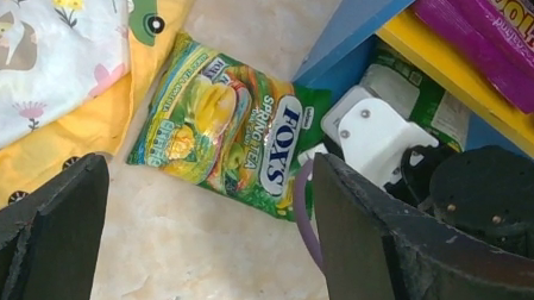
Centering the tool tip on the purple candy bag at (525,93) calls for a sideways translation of 24 centimeters to the right.
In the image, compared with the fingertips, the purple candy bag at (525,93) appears higher.
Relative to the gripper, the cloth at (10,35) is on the left.
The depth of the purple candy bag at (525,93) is 39 centimeters.
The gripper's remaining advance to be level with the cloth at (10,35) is 22 centimeters.
